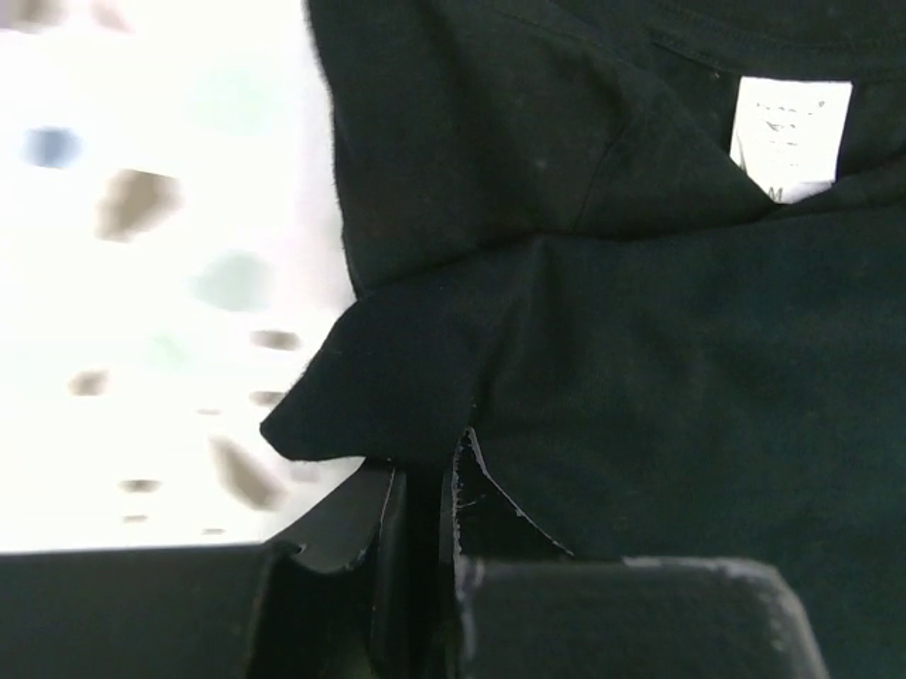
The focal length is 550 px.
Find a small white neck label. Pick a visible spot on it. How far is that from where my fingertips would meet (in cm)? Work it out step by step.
Where the fingertips would meet: at (431, 435), depth: about 14.8 cm
Small white neck label: at (787, 126), depth: about 15.2 cm
Ahead = object depth - fingertip depth = 15.2 - 14.8 = 0.4 cm
Right of the fingertips: about 9.9 cm
Down from the fingertips: about -8.5 cm
Straight-line distance = sqrt(ahead^2 + right^2 + down^2) = sqrt(0.4^2 + 9.9^2 + (-8.5)^2) = 13.1 cm
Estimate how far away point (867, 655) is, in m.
0.21
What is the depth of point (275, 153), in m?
0.15
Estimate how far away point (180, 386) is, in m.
0.17
